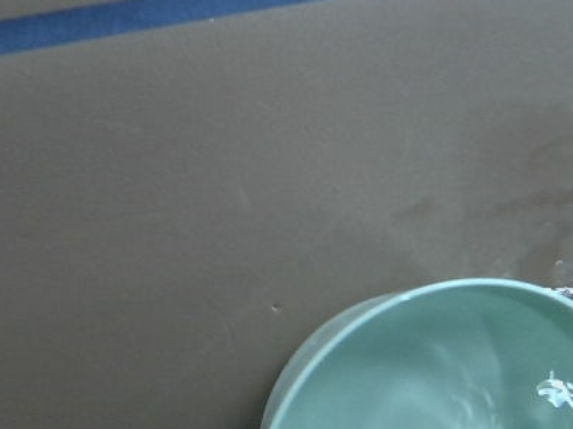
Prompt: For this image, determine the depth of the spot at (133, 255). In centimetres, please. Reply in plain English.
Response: That's 20.1 cm.

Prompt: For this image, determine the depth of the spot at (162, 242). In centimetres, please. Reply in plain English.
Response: That's 20.2 cm.

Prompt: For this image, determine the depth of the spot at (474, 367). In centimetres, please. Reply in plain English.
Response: That's 21.7 cm.

